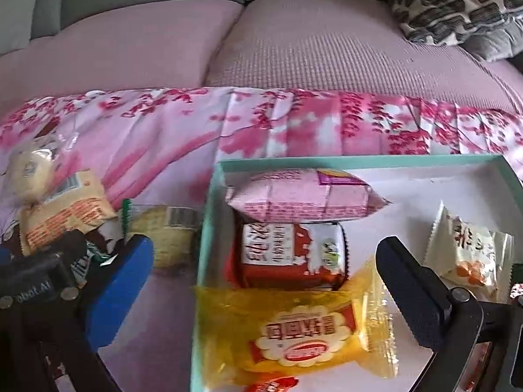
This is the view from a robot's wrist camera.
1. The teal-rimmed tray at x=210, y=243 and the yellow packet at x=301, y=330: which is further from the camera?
The teal-rimmed tray
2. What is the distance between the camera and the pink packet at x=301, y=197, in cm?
16.3 cm
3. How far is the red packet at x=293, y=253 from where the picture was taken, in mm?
154 mm
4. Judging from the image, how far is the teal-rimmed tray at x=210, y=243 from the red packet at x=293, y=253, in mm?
53 mm
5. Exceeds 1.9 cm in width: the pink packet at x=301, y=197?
Yes
